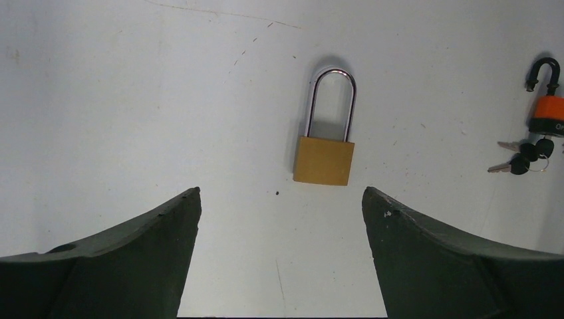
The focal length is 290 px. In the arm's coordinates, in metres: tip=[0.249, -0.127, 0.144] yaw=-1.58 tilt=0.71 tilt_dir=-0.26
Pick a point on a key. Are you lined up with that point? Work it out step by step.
Key: pixel (517, 166)
Going straight down, the gripper lands at: (254, 154)
Offset right in the picture ≈ 0.318 m
Offset up in the picture ≈ -0.027 m
Picture right, in the arm's axes = (cos(yaw), sin(yaw)) = (cos(-1.58), sin(-1.58)) = (-0.009, -1.000)
Picture up, in the arm's axes = (-sin(yaw), cos(yaw)) = (1.000, -0.009)
Move = offset right * picture right + offset up * picture up = 0.318 * (-0.009, -1.000) + (-0.027) * (1.000, -0.009) = (-0.030, -0.318) m
Goal = tip + move = (0.249, -0.127) + (-0.030, -0.318) = (0.219, -0.445) m
Length of the move = sqrt((-0.030)^2 + (-0.318)^2) = 0.319 m
Lined up (within 0.02 m)? 0.319 >= 0.02, so no
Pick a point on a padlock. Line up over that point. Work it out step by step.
Padlock: pixel (324, 157)
Going straight down, the gripper lands at: (254, 154)
Offset right in the picture ≈ 0.066 m
Offset up in the picture ≈ -0.004 m
Picture right, in the arm's axes = (cos(yaw), sin(yaw)) = (cos(-1.58), sin(-1.58)) = (-0.009, -1.000)
Picture up, in the arm's axes = (-sin(yaw), cos(yaw)) = (1.000, -0.009)
Move = offset right * picture right + offset up * picture up = 0.066 * (-0.009, -1.000) + (-0.004) * (1.000, -0.009) = (-0.005, -0.066) m
Goal = tip + move = (0.249, -0.127) + (-0.005, -0.066) = (0.244, -0.193) m
Length of the move = sqrt((-0.005)^2 + (-0.066)^2) = 0.066 m
Already lined up (within 0.02 m)? 0.066 >= 0.02, so no
